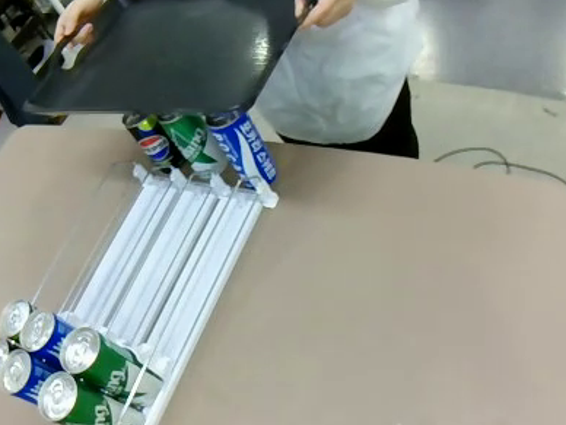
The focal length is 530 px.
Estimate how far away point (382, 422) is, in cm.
52.0
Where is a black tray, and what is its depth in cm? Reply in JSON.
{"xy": [188, 44], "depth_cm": 58.7}
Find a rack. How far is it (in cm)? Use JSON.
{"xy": [153, 257], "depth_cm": 73.0}
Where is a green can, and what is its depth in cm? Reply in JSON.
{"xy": [104, 365], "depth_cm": 52.6}
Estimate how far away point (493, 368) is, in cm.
50.0
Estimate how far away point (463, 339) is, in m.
0.53
